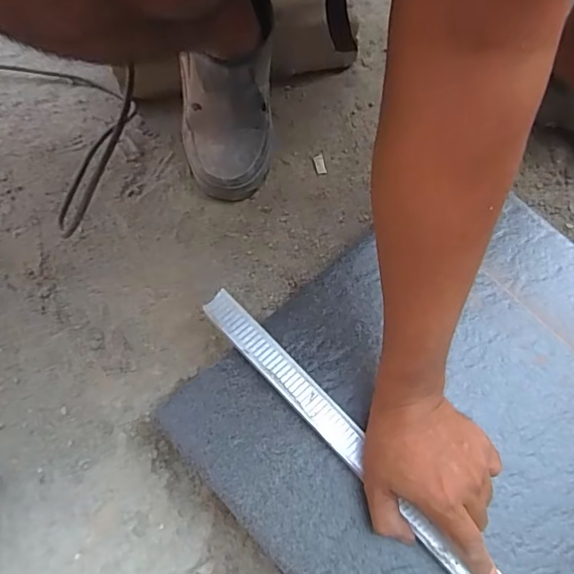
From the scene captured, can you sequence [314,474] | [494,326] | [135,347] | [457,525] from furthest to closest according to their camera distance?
[135,347]
[494,326]
[314,474]
[457,525]

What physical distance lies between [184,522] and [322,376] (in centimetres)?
18.4

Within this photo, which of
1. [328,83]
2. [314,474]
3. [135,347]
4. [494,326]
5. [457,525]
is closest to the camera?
[457,525]

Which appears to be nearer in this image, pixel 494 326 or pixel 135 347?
pixel 494 326

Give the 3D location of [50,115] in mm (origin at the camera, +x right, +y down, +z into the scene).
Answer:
(-288, -207, 682)

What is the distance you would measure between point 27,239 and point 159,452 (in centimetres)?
29.0

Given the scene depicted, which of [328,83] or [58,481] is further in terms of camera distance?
[328,83]

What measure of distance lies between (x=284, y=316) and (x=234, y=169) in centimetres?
20.9

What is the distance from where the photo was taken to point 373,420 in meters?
0.351

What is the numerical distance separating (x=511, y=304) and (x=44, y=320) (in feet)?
1.541

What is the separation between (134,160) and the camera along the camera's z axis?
2.103ft

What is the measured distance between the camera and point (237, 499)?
39.0 centimetres

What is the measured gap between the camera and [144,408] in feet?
1.634

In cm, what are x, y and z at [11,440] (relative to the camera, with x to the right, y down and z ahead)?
(-25.2, 14.7, 48.7)

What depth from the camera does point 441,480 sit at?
318 millimetres

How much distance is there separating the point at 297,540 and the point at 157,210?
1.312 feet

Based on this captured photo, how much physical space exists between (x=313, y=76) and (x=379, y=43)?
0.113 meters

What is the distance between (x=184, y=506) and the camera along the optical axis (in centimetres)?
45.2

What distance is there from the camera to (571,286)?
0.442 metres

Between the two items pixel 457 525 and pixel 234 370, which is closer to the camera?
pixel 457 525

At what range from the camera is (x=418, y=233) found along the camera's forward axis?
287 mm

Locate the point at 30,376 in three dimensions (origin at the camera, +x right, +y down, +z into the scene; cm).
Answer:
(-24.7, 9.2, 51.7)

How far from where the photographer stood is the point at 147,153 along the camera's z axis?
2.121 ft
